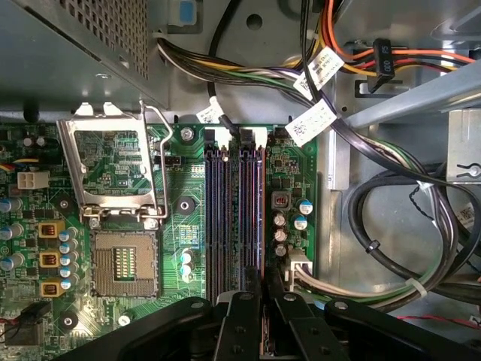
the empty processor socket_width ... 4.0 centimetres
the empty processor socket depth estimate ... 18.5 centimetres
